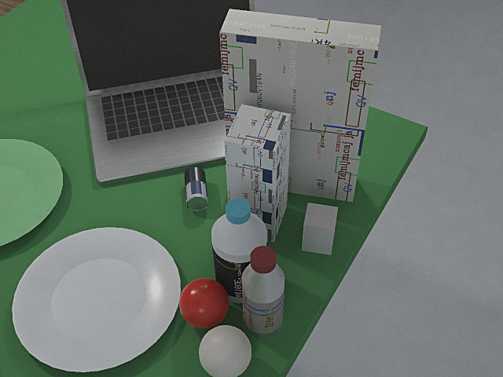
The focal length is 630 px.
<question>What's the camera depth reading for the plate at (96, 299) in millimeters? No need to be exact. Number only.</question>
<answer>852</answer>
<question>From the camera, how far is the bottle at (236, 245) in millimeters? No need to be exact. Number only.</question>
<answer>762</answer>
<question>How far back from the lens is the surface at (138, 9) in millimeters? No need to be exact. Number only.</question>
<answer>1046</answer>
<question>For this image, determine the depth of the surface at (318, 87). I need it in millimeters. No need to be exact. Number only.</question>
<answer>810</answer>
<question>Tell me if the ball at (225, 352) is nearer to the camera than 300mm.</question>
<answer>no</answer>
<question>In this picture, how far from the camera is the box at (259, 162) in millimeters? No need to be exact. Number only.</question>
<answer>796</answer>
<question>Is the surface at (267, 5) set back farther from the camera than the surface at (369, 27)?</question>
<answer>yes</answer>
